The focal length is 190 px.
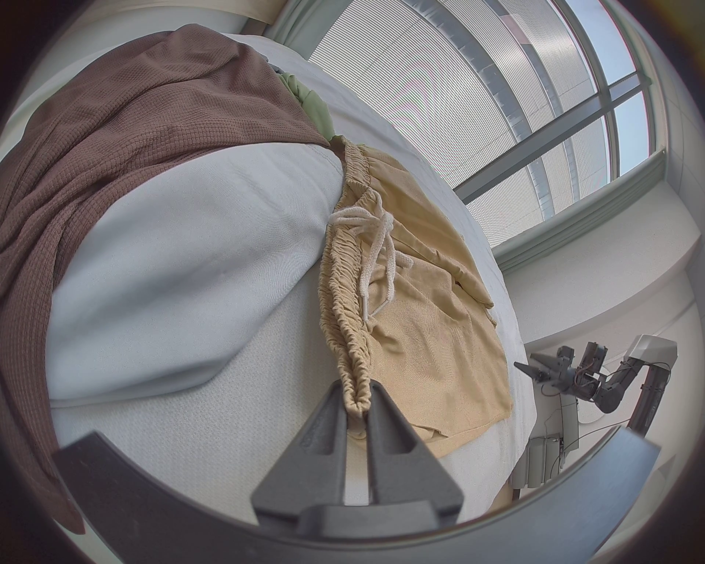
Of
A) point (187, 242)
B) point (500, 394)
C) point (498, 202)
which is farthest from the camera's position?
point (498, 202)

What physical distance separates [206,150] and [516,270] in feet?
7.47

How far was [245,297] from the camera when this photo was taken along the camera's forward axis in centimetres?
8.8

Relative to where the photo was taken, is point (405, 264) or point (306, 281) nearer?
point (306, 281)

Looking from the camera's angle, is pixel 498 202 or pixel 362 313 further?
pixel 498 202

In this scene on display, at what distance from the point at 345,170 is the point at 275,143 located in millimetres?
79

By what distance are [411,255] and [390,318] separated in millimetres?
94

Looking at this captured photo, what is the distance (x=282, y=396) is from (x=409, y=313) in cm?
14.0

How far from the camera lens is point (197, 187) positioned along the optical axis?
0.07 m

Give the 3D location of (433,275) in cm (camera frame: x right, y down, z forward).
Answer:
(10.3, -1.0, 23.2)

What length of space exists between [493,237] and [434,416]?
1.89 meters

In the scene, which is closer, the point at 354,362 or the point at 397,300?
the point at 354,362

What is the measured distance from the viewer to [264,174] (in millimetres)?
100

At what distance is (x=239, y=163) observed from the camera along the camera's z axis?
0.280 feet

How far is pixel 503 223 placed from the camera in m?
1.35

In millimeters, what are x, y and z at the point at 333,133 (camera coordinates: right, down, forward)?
(-23, -183, 196)

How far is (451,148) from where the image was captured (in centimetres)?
101.5

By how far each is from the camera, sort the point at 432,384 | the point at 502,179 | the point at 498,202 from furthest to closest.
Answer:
the point at 498,202 → the point at 502,179 → the point at 432,384

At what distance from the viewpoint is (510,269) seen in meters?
1.57

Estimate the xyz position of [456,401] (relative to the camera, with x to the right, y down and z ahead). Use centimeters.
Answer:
(12.0, 13.8, 18.0)

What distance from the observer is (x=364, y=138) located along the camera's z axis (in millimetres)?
345

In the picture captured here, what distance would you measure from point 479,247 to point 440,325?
75.4cm

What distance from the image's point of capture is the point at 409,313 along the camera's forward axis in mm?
188
